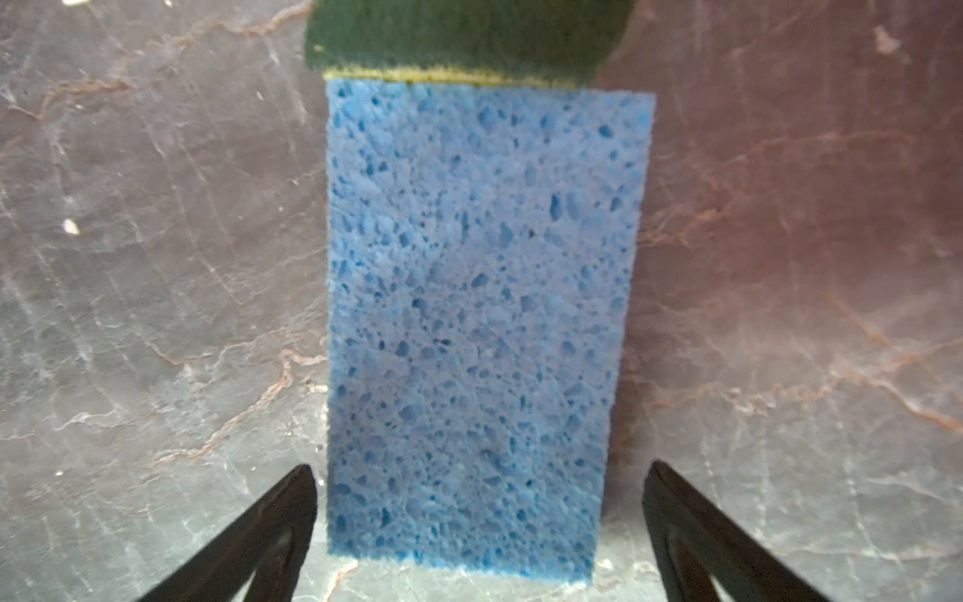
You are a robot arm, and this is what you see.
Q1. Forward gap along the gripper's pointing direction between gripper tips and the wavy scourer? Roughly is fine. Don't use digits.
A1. One inch

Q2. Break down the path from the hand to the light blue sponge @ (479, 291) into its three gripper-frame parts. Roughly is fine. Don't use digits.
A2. Right: zero inches, up: two inches and forward: one inch

